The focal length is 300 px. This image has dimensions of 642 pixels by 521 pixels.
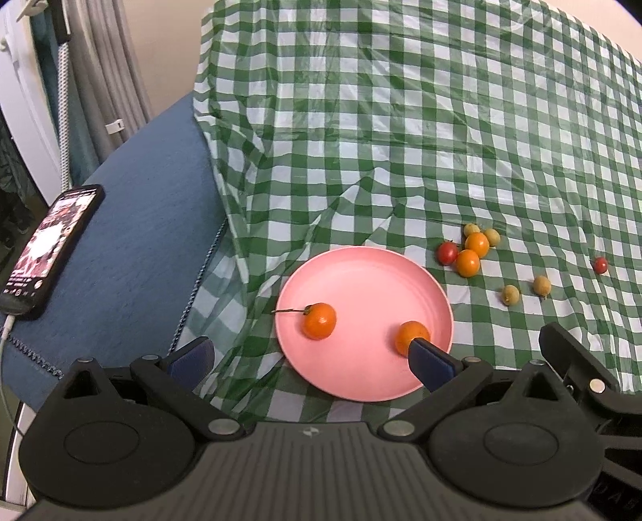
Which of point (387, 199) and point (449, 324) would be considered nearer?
point (449, 324)

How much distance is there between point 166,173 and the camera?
30.6cm

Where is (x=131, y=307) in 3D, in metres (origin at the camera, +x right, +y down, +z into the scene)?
(-0.159, 0.035, 0.225)

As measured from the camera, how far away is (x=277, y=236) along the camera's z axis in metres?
0.422

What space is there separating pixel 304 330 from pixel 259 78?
0.443 metres

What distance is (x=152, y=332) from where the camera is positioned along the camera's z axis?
0.250 metres

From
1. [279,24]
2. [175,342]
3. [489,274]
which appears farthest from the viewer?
[279,24]

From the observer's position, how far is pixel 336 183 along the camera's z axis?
491mm

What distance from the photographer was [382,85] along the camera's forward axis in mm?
476

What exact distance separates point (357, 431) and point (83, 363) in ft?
0.290

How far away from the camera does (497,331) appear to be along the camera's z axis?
0.315 metres

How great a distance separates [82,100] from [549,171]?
1080mm

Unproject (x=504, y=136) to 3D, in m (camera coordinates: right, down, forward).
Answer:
(0.382, -0.260, 0.461)

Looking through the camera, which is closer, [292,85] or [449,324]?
[449,324]

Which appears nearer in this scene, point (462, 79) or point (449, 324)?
point (449, 324)

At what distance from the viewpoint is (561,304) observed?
326mm

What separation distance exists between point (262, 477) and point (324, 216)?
0.406 metres

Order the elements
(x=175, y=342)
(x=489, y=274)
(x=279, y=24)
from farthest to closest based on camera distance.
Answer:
(x=279, y=24) → (x=489, y=274) → (x=175, y=342)

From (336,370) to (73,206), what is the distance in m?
0.327

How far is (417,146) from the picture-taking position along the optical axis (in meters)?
0.501

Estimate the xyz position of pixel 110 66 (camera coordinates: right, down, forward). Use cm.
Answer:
(-56.9, -56.6, 54.7)

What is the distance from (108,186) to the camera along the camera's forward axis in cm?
26.7

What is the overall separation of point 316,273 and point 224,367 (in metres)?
0.158
